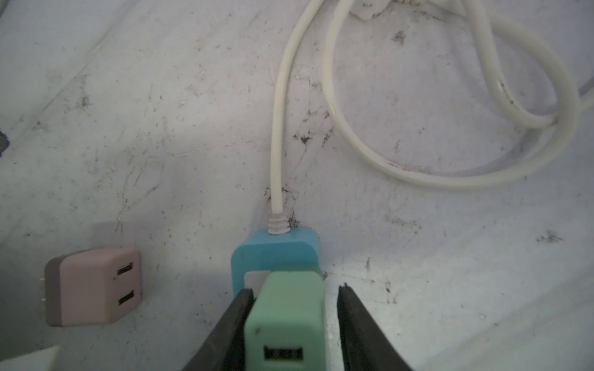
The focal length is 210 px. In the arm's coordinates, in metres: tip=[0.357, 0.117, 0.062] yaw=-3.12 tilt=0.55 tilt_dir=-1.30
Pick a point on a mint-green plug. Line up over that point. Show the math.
Mint-green plug: at (286, 308)
Going straight down, the gripper lands at: (290, 298)
Offset right in the image ≈ 0.002 m
Offset up in the image ≈ 0.009 m, after correcting for the viewing angle (in raw pixels, the point is below the landing spot)
Image right, in the arm's axes = (cos(yaw), sin(yaw)) = (cos(-3.12), sin(-3.12)) = (-1.000, -0.022)
Image up, in the arm's axes = (-sin(yaw), cos(yaw)) = (0.022, -1.000)
Move = offset right · image right + offset up · image up = 0.002 · (-1.000, -0.022) + 0.009 · (0.022, -1.000) = (-0.002, -0.009) m
Target = tip + move = (0.357, 0.117) + (-0.002, -0.009) = (0.355, 0.108) m
Length of the move = √((-0.002)² + (-0.009)²) = 0.009 m
Already lined up (within 0.02 m)? 0.009 < 0.02, so yes
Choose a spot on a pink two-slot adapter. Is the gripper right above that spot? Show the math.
Pink two-slot adapter: at (96, 286)
Going straight down, the gripper lands at: (290, 298)
Offset right in the image ≈ -0.125 m
Offset up in the image ≈ -0.009 m, after correcting for the viewing angle (in raw pixels, the point is above the landing spot)
Image right, in the arm's axes = (cos(yaw), sin(yaw)) = (cos(-3.12), sin(-3.12)) = (-1.000, -0.022)
Image up, in the arm's axes = (-sin(yaw), cos(yaw)) = (0.022, -1.000)
Move = offset right · image right + offset up · image up = -0.125 · (-1.000, -0.022) + (-0.009) · (0.022, -1.000) = (0.125, 0.012) m
Target = tip + move = (0.357, 0.117) + (0.125, 0.012) = (0.482, 0.129) m
Length of the move = √(0.125² + 0.012²) = 0.126 m
Lined up (within 0.02 m)? 0.126 ≥ 0.02, so no
